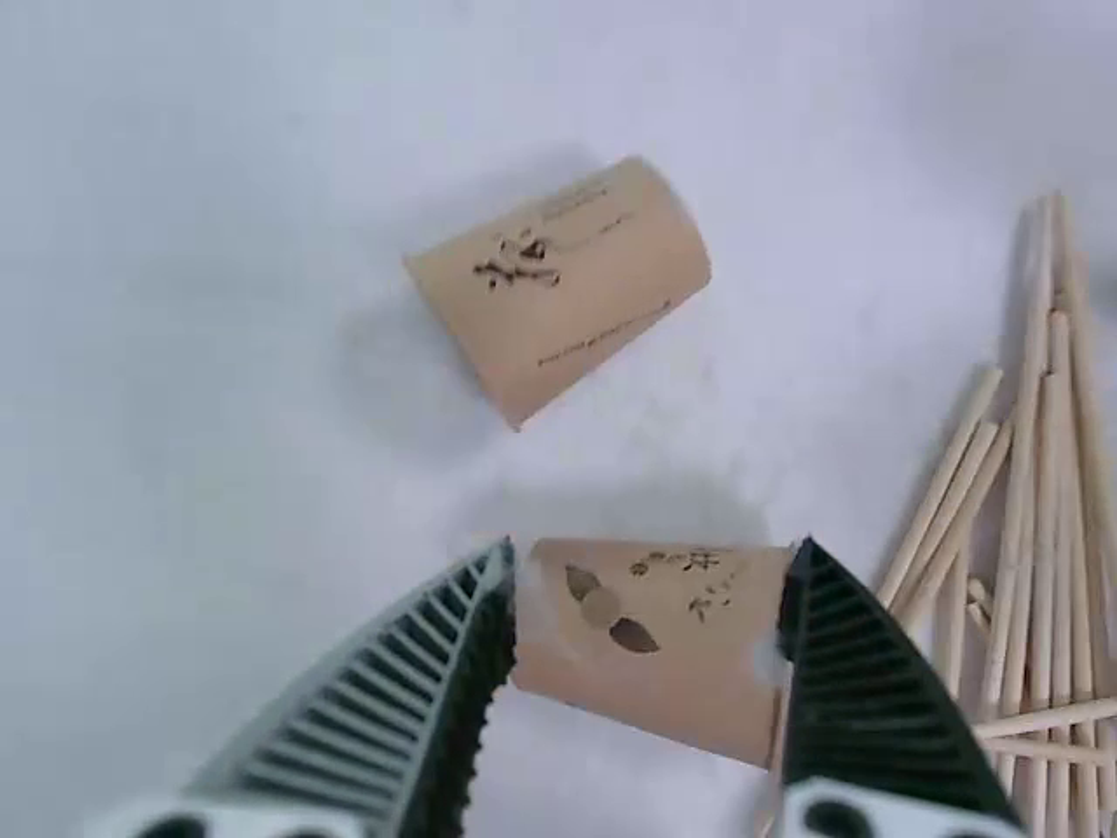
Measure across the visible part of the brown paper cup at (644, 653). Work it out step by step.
Actual size ≈ 5.3 cm
Edges: (638, 727), (655, 545)
Size in the image = √((655 − 638)² + (727 − 545)²) = 183 px
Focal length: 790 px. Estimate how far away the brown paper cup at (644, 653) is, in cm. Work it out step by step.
Distance = focal length × actual size / size in the image = 790 × 5.3 / 183 = 22.9 cm
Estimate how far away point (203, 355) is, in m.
0.317
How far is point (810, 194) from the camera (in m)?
0.294
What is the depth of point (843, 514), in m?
0.284
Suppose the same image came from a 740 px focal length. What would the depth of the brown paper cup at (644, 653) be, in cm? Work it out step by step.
Distance = focal length × actual size / size in the image = 740 × 5.3 / 183 = 21.4 cm
